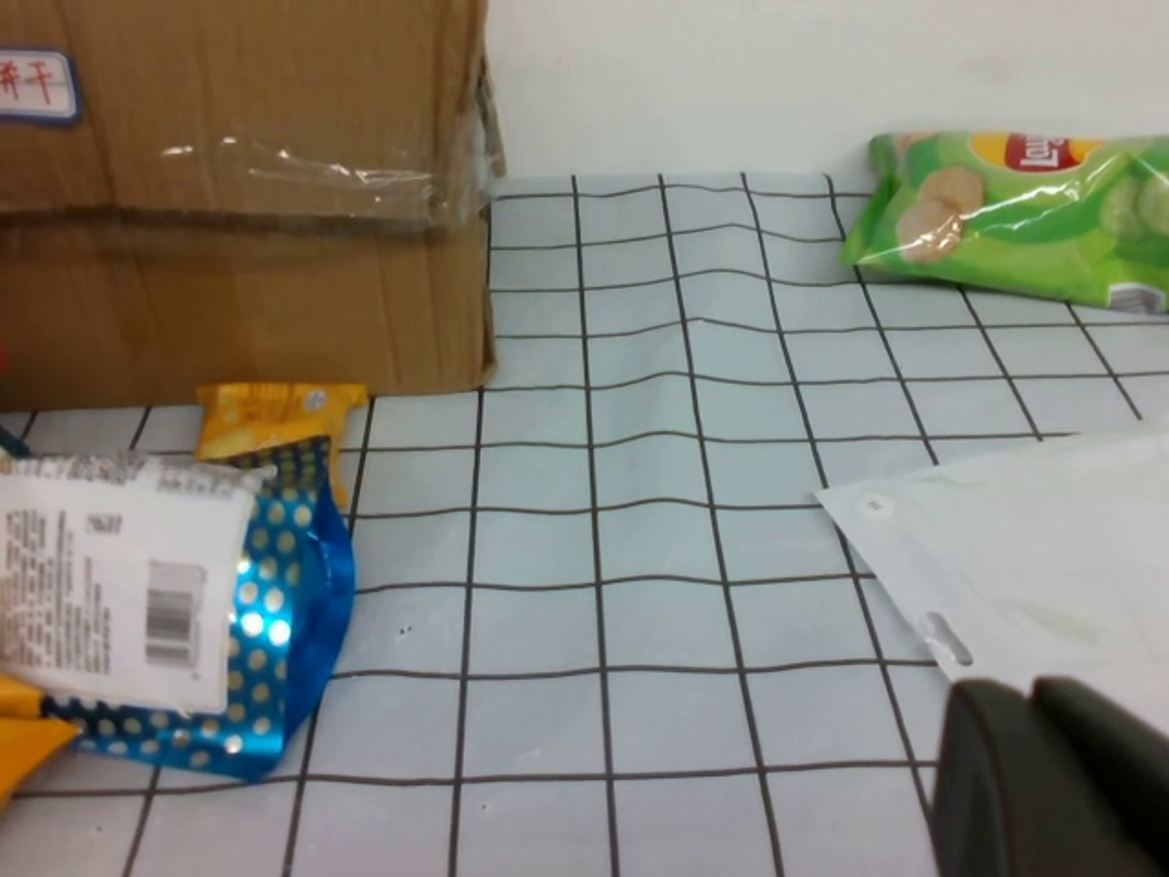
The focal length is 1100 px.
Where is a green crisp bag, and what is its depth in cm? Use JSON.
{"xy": [1023, 209], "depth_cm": 54.5}
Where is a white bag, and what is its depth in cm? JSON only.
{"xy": [1042, 550], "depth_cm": 44.4}
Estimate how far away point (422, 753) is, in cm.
36.5
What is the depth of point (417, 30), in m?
0.369
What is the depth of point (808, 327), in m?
0.549
